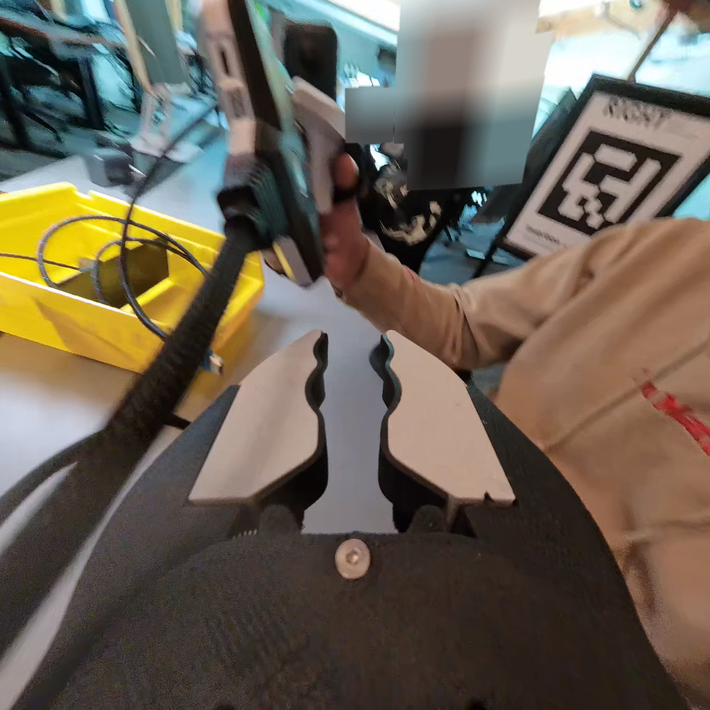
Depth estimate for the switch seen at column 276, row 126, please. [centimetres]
10.6 centimetres
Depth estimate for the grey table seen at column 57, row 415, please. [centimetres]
29.2 centimetres
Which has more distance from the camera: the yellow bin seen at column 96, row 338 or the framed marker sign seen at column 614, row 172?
the framed marker sign
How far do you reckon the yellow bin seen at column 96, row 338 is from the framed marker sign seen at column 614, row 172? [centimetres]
82.9 centimetres
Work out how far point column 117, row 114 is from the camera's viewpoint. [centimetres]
346.8 centimetres
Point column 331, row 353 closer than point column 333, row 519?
no
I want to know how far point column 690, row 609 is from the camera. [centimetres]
22.4 centimetres
